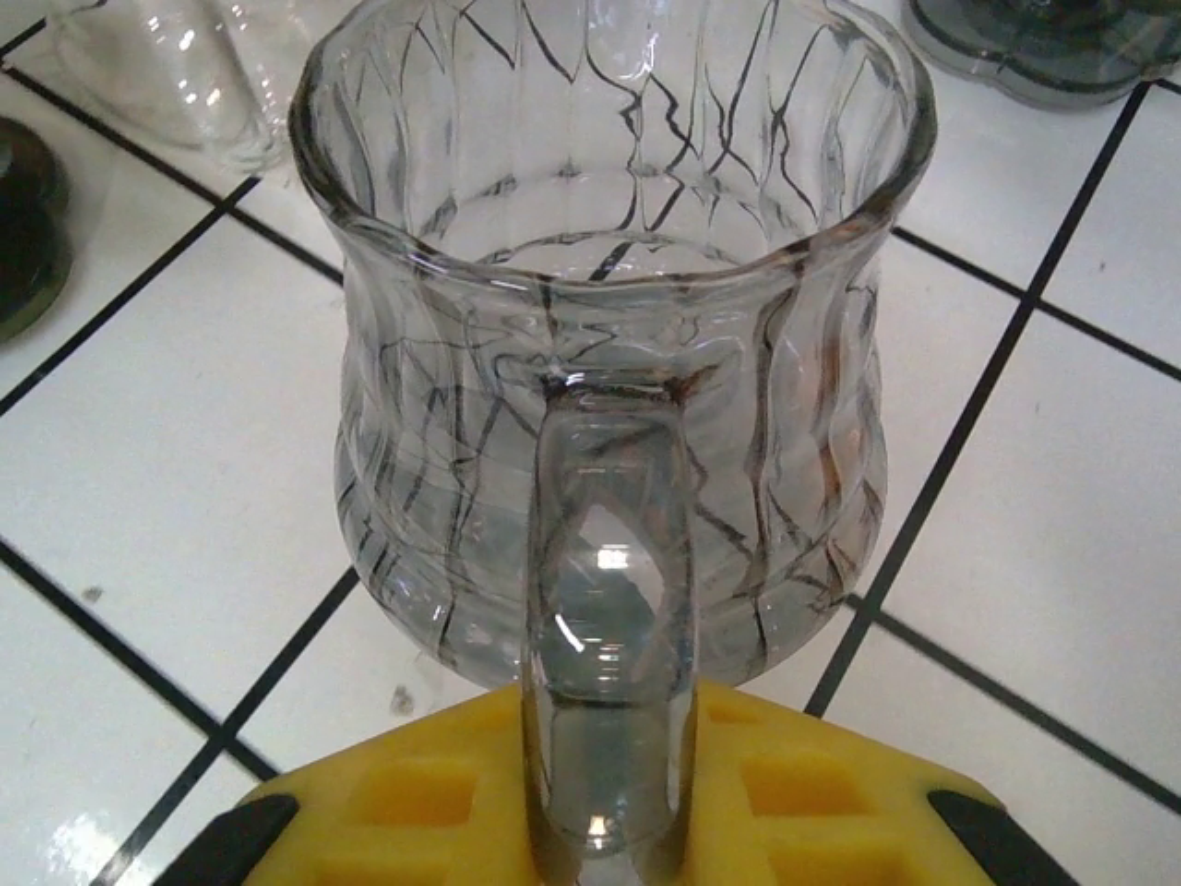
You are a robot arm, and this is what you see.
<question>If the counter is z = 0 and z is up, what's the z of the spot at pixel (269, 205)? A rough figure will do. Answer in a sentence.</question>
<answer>It's 0 cm up.</answer>
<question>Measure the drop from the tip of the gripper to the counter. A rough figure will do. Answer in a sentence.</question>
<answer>I'd estimate 6 cm.</answer>
